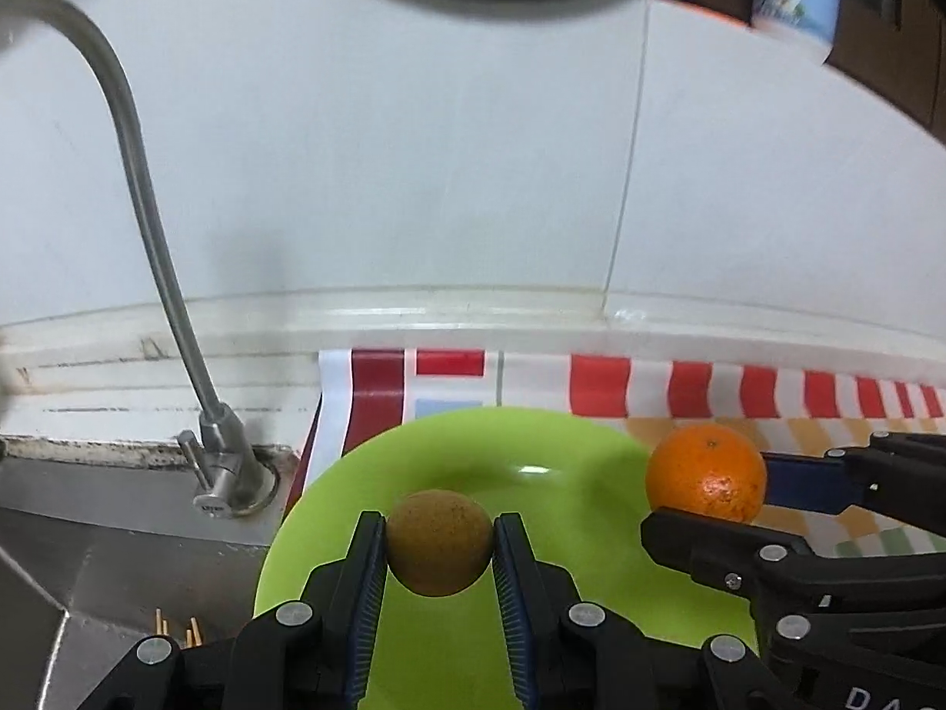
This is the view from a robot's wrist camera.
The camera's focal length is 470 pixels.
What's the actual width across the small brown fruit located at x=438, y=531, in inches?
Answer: The small brown fruit located at x=438, y=531: about 1.0 inches.
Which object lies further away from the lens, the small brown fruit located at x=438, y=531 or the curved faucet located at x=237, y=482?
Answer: The curved faucet lies farther out.
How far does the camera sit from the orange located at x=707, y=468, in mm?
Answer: Looks like 121 millimetres.
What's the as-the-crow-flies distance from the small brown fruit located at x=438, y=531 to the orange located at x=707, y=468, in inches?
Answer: 3.1 inches or so.
